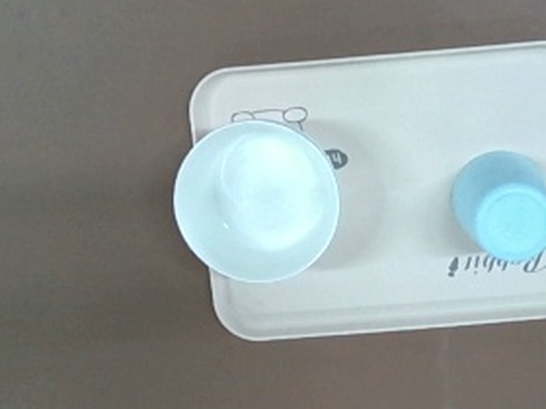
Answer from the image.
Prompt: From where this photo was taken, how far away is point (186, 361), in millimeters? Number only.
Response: 644

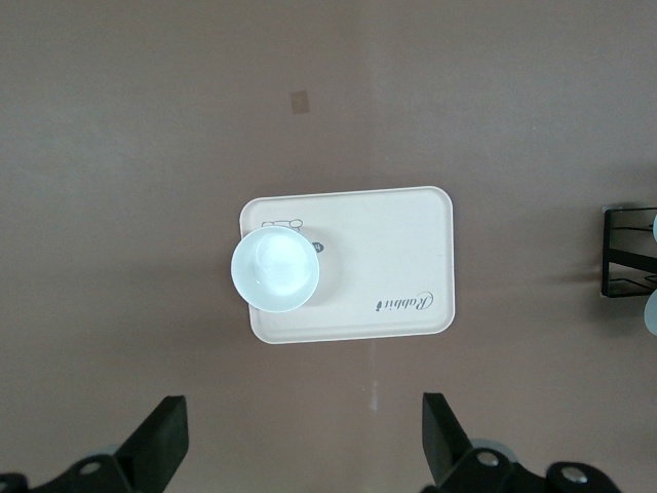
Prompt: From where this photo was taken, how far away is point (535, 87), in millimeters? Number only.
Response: 546

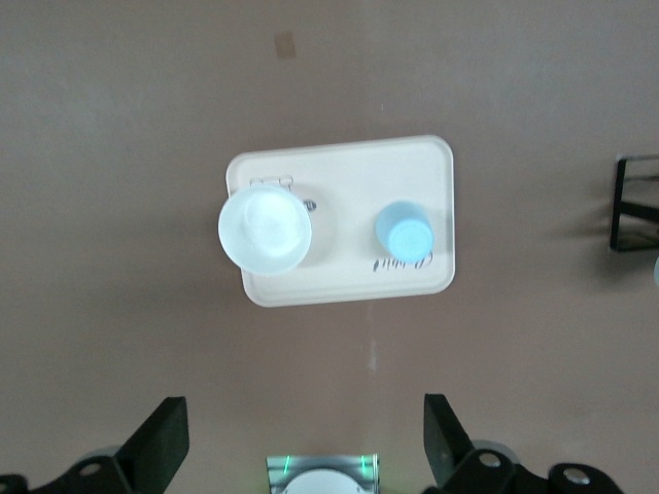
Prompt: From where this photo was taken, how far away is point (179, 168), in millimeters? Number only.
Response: 542

